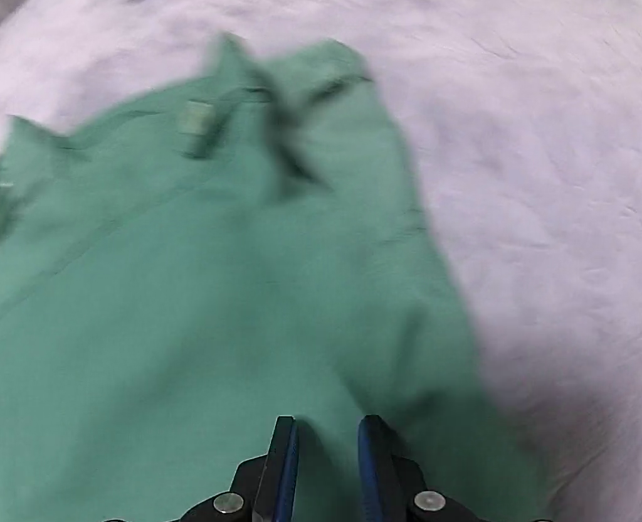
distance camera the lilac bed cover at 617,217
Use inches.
Approx. 4.5 inches

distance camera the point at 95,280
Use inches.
Approx. 6.4 inches

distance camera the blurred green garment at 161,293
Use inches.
Approx. 5.9 inches

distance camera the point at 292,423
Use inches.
Approx. 4.3 inches

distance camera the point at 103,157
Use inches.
Approx. 7.7 inches

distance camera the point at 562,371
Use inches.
Approx. 4.1 inches

